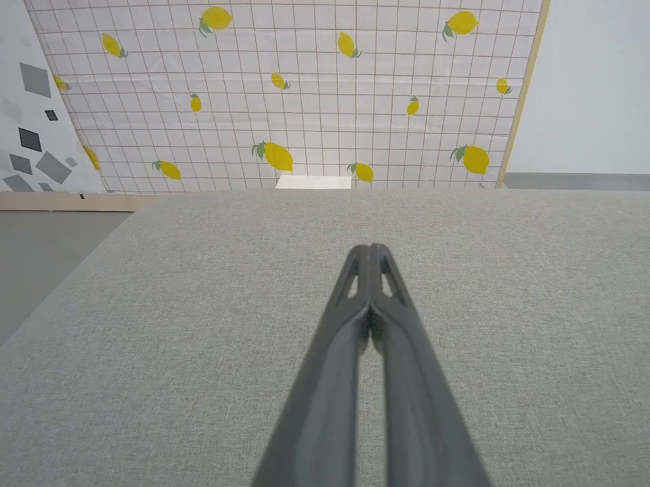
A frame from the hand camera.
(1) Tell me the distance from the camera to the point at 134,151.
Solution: ~1029 mm.
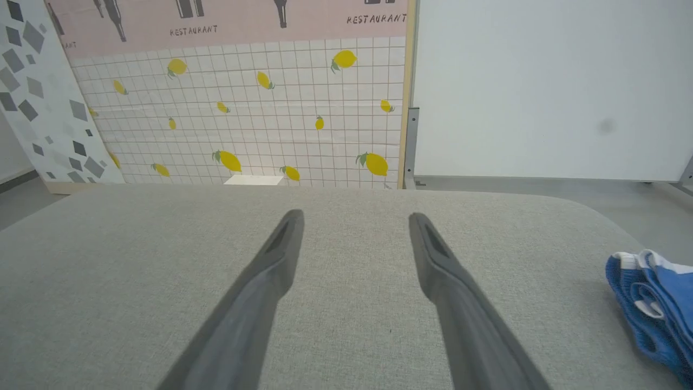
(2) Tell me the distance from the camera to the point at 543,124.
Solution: ~1015 mm.
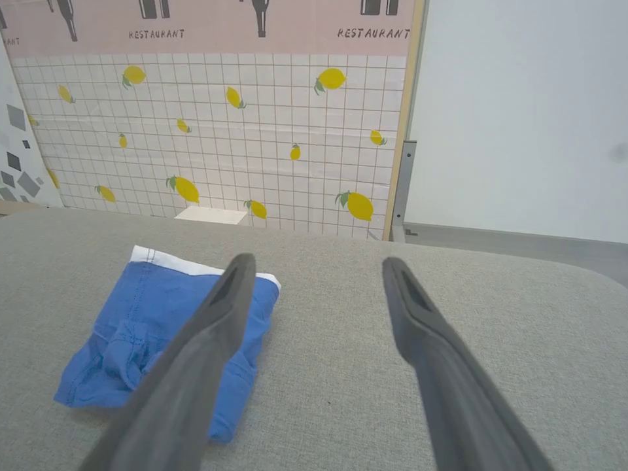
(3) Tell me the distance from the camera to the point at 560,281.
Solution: ~425 mm.
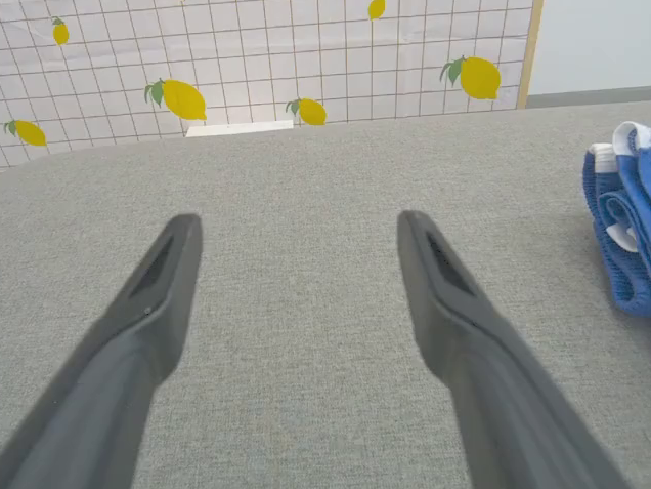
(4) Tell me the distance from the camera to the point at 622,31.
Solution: ~1145 mm.
